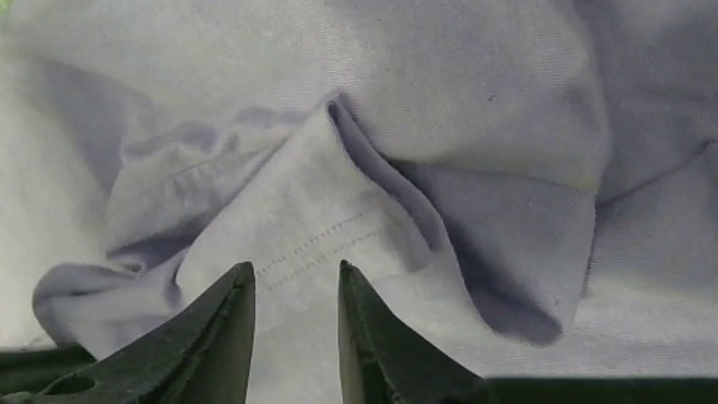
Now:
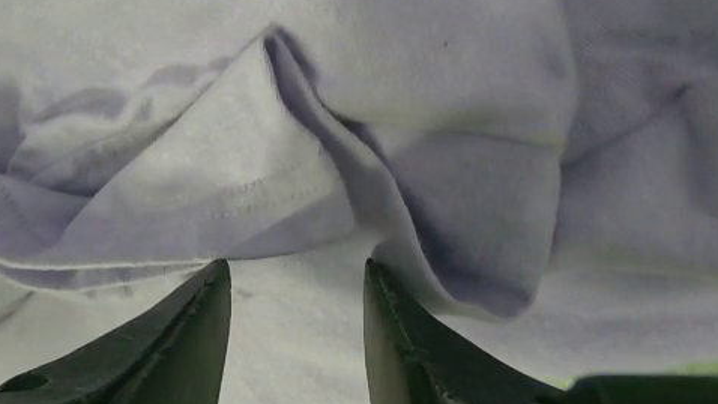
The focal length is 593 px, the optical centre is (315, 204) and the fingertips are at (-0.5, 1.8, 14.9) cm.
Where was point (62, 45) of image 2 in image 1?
[166, 86]
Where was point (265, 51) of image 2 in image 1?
[329, 116]
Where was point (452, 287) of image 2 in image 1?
[496, 311]
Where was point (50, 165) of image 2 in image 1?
[154, 188]
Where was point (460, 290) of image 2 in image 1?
[504, 314]
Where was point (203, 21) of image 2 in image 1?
[282, 72]
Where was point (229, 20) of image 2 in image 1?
[303, 72]
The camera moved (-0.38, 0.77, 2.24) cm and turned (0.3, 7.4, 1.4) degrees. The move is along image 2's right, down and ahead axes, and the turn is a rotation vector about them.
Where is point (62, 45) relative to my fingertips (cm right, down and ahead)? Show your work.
Match in image 1: (166, 86)
Lens distortion: small
With the camera's turn undone = (166, 86) rotated by (-0.3, -7.4, -1.4) degrees = (79, 89)
Disparity in y = 89 - 45 = 44 px
Pixels from centre = 89 - 204 = -115 px
Depth = (focal length × move down - pixels from centre × move ahead) / disparity = (593 × 0.77 - (-115) × 2.24) / 44 = (456.61 - (-257.6)) / 44 = 714.21 / 44 = 16.2 cm
Right of the camera = (x - centre x) × depth / focal length = (62 - 315) × 16.2 / 593 = -6.9 cm
Down from the camera = (y - centre y) × depth / focal length = (45 - 204) × 16.2 / 593 = -4.3 cm
From the fingertips = (right, down, depth) - fingertips = (-6.9, -4.3, 16.2) - (-0.5, 1.8, 14.9) = (-6.4, -6.1, 1.3) cm
Between the fingers? no
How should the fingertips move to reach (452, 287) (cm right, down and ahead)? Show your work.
Match in image 1: (496, 311)
Lens distortion: small
With the camera's turn undone = (496, 311) rotated by (-0.3, -7.4, -1.4) degrees = (418, 308)
Disparity in x = 418 - 452 = -34 px
Pixels from centre = 418 - 315 = 103 px
Depth = (focal length × move right - pixels from centre × move ahead) / disparity = (593 × (-0.38) - 103 × 2.24) / (-34) = (-225.34 - 230.72) / (-34) = -456.06 / (-34) = 13.4 cm
Right of the camera = (x - centre x) × depth / focal length = (452 - 315) × 13.4 / 593 = 3.1 cm
Down from the camera = (y - centre y) × depth / focal length = (287 - 204) × 13.4 / 593 = 1.9 cm
From the fingertips = (right, down, depth) - fingertips = (3.1, 1.9, 13.4) - (-0.5, 1.8, 14.9) = (3.6, 0.1, -1.5) cm
Between the fingers? maybe
